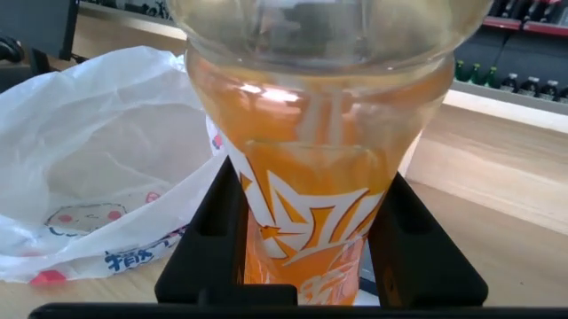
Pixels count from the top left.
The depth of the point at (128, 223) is 0.245 metres.
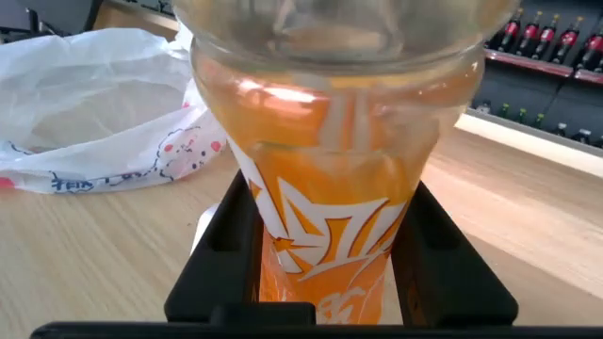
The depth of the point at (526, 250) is 0.426 metres.
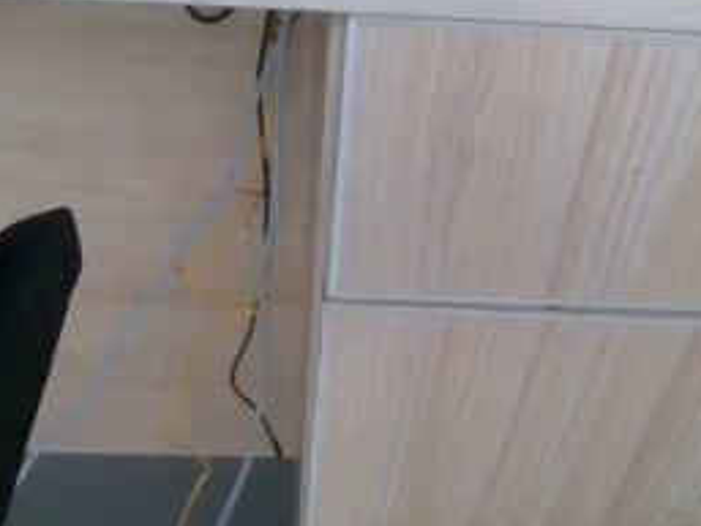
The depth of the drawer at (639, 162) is 0.322 metres.
